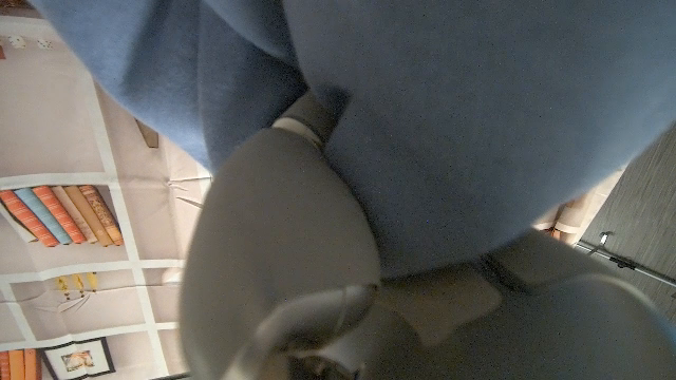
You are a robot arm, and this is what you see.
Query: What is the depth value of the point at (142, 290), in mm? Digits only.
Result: 477
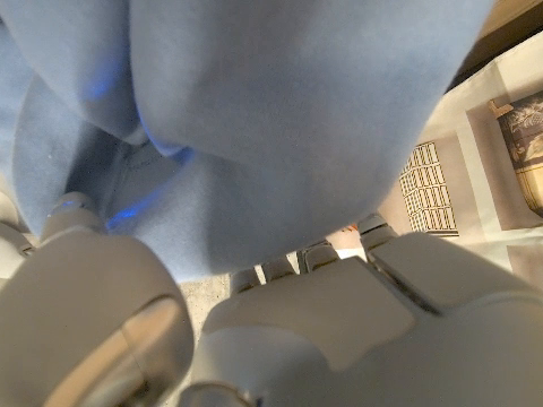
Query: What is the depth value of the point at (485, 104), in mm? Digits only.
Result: 346
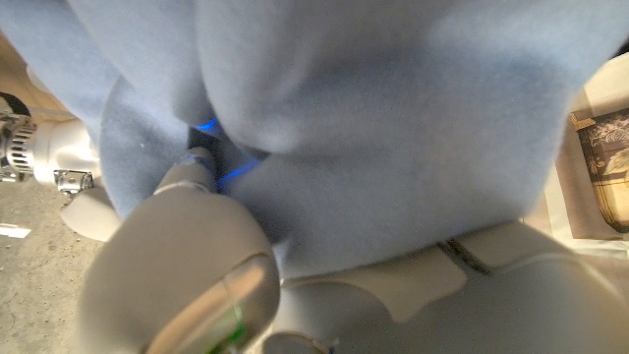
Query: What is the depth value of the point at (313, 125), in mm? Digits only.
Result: 61
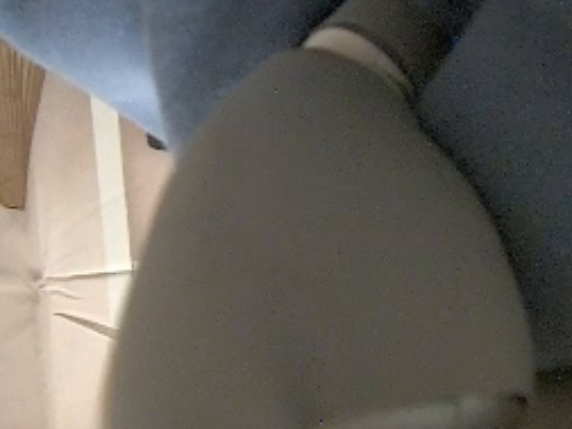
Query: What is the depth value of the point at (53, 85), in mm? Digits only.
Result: 440
